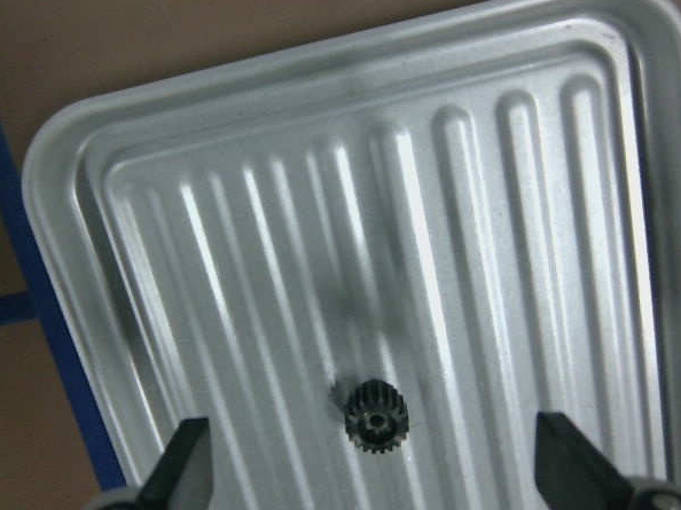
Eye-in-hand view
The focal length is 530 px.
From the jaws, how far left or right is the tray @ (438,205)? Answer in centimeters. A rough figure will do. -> Probably 2 centimeters to the right.
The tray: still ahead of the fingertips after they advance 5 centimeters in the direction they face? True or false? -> false
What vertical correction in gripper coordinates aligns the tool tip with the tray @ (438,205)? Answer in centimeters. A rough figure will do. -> Shift 7 centimeters up.
